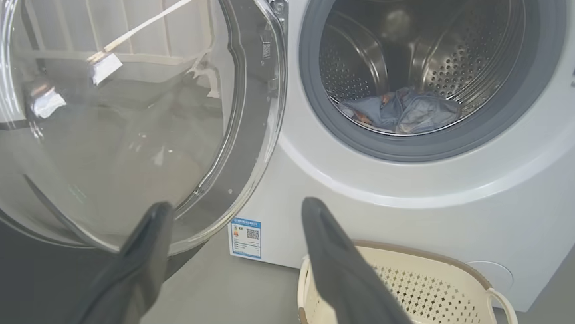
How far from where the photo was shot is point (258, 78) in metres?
0.364

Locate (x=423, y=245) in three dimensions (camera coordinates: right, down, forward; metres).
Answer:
(0.226, 0.141, 0.579)

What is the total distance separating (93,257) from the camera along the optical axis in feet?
0.849

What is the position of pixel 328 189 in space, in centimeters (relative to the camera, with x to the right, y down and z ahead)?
(6.6, 4.6, 56.0)

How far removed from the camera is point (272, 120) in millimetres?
359

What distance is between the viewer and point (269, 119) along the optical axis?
0.361 metres

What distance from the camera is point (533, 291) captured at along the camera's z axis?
57.7 centimetres

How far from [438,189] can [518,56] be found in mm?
215

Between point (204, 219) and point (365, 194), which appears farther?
point (365, 194)

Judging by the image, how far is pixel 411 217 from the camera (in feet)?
1.827

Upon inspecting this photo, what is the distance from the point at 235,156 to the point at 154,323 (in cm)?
39.0

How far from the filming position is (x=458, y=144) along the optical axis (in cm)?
50.0

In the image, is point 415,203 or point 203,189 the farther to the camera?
point 415,203

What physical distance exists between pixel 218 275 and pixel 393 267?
1.115 ft

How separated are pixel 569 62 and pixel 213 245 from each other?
0.684 metres

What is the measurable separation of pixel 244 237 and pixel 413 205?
12.70 inches

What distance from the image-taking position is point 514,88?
45.1 centimetres

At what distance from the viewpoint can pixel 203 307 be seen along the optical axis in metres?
0.601

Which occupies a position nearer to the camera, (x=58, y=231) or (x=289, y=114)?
(x=58, y=231)

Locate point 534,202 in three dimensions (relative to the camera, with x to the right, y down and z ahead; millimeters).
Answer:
(351, 58, 502)

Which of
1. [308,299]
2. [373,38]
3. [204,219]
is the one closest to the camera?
[204,219]

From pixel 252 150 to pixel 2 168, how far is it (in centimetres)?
23.3

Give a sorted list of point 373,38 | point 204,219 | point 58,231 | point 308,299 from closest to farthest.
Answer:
point 58,231 → point 204,219 → point 308,299 → point 373,38
